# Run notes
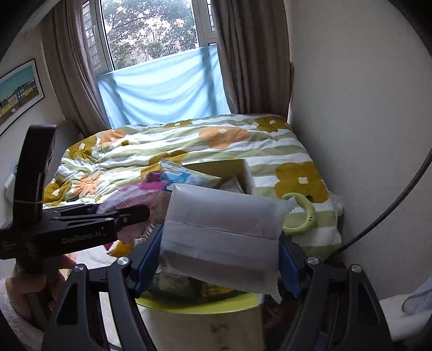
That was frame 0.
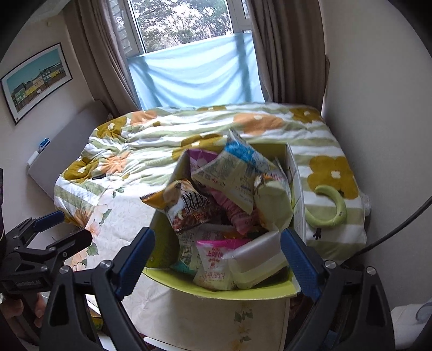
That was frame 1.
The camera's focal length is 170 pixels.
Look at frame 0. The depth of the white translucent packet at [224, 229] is 9.3 centimeters.
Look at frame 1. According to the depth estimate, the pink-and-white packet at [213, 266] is 21.4 centimeters from the camera.
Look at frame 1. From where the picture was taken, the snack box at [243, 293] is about 18.2 centimeters away.
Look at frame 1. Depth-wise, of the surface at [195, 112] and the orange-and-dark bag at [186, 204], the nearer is the orange-and-dark bag at [186, 204].
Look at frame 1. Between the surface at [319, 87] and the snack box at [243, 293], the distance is 136.3 centimeters.
